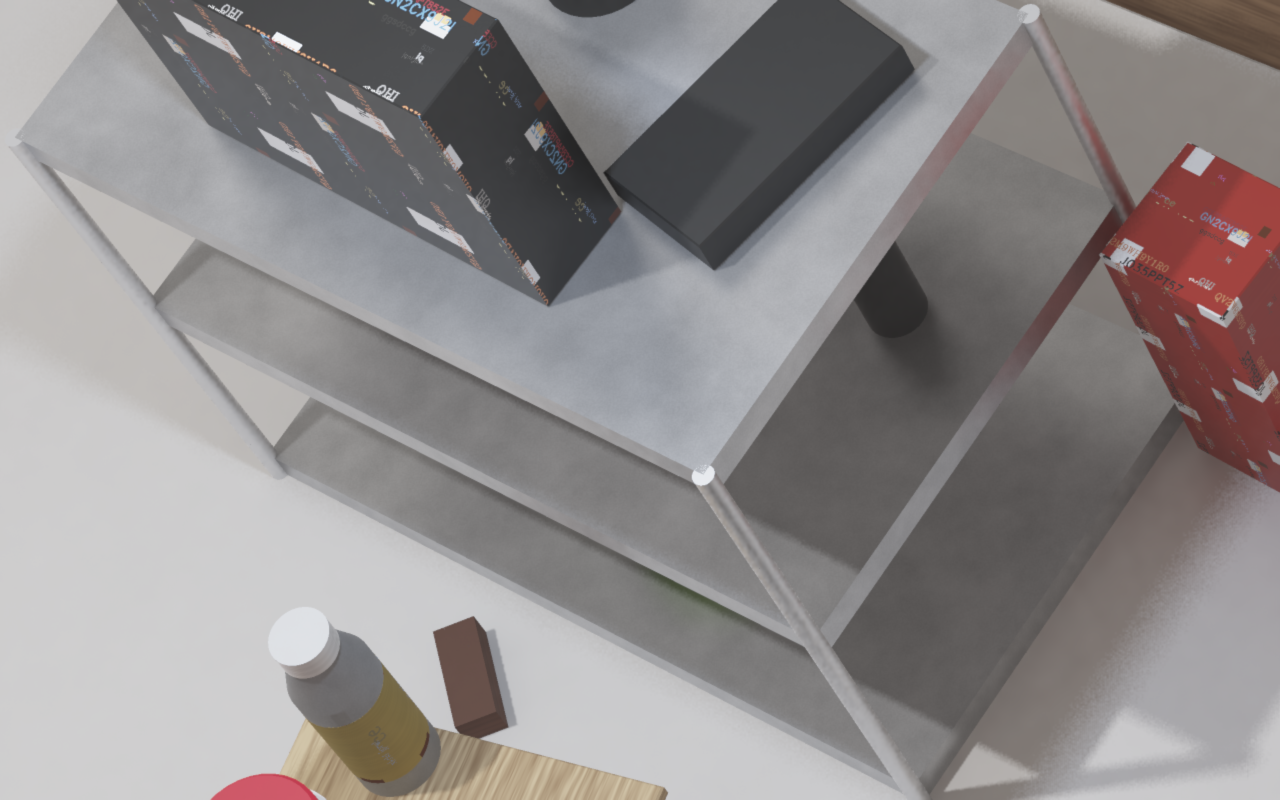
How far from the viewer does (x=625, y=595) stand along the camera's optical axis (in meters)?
2.679

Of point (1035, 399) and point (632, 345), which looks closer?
point (632, 345)

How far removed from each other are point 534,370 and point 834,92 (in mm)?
180

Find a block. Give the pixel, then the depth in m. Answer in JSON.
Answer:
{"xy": [470, 678], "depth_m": 2.685}

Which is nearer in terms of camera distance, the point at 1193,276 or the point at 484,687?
the point at 1193,276

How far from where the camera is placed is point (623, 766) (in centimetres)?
265.0

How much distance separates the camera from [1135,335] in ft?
8.710

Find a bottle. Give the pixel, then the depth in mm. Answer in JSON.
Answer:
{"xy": [354, 703], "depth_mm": 2471}

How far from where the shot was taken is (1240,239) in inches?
96.85

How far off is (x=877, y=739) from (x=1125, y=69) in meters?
0.430

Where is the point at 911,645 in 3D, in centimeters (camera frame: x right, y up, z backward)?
(13.1, -11.9, -260.9)

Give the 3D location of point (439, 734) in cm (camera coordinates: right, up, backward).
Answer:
(-9.5, -15.8, -255.1)

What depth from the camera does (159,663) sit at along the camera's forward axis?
9.109 feet

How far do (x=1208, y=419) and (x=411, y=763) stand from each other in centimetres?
41.5

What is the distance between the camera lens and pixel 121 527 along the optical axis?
9.281 feet

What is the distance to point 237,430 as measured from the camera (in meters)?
2.768

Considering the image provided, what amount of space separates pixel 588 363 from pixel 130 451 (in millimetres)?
543

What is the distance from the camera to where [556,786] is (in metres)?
2.514
